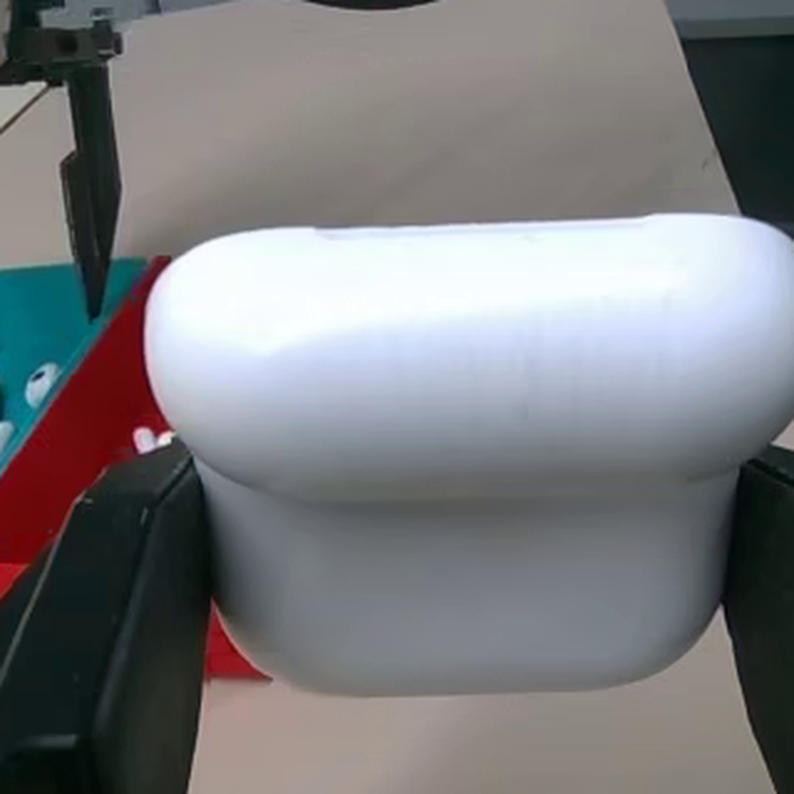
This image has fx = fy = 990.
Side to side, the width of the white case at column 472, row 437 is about 4.4 cm.
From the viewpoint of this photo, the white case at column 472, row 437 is 7.3 cm away.
